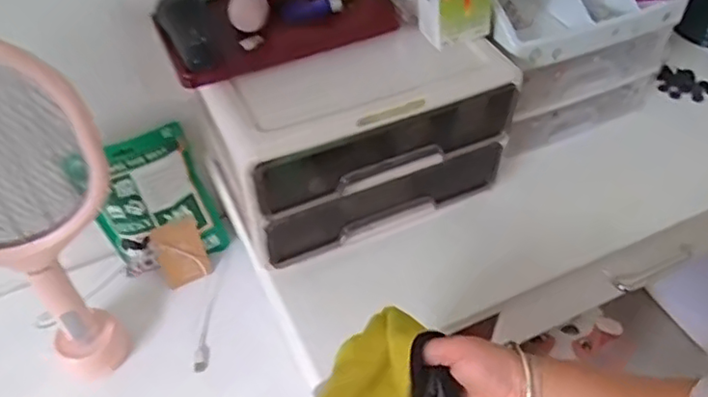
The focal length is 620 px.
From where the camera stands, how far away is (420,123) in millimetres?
677

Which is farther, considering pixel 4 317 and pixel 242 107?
pixel 4 317

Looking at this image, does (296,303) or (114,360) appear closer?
(296,303)

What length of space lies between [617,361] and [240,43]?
50.14 inches

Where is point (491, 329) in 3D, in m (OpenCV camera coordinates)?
(0.166, 0.158, 0.752)

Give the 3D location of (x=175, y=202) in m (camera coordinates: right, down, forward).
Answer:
(-0.253, 0.006, 0.879)

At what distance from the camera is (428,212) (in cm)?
77.9

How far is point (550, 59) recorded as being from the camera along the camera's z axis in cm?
73.5

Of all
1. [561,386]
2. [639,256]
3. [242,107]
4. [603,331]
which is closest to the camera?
[561,386]

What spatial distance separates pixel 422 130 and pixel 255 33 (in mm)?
209

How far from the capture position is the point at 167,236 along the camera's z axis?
0.89m

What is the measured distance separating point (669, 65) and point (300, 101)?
2.132 feet

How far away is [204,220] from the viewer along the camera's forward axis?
3.060ft

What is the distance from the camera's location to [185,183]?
0.88 metres

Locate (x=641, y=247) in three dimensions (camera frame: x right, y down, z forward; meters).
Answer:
(0.383, 0.065, 0.828)

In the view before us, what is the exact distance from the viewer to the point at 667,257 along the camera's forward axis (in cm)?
83.2

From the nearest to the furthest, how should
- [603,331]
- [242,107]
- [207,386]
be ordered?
[242,107]
[207,386]
[603,331]

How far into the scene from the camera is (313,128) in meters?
0.64

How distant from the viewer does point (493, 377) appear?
477 mm

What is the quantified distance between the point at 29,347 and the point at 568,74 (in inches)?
32.40

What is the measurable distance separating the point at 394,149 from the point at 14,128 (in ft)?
1.24

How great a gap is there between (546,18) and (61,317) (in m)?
0.72

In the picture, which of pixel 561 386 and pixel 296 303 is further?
pixel 296 303
